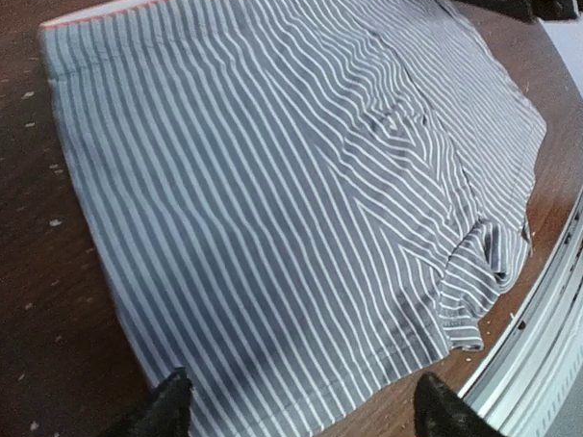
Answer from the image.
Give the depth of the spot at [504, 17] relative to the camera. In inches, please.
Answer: 11 in
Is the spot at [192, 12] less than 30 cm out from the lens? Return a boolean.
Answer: True
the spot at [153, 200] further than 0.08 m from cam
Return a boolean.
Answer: True
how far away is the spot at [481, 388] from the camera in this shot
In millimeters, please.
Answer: 188 mm
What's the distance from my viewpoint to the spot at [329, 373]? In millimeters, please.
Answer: 149 mm
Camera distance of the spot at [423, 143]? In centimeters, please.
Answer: 19 cm
